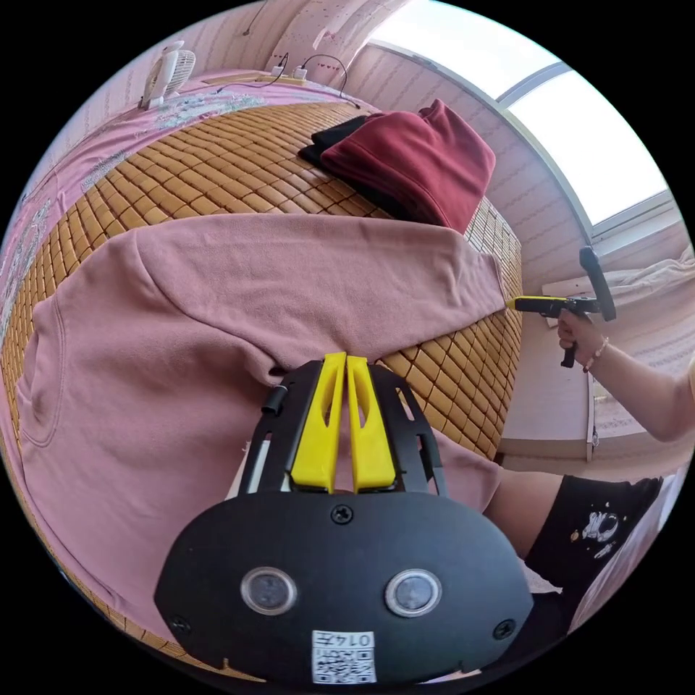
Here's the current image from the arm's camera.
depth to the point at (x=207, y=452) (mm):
145
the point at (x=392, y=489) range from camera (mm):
61
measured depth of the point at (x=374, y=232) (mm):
237
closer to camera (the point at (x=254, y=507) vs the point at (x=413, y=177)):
point at (x=254, y=507)
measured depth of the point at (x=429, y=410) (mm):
248
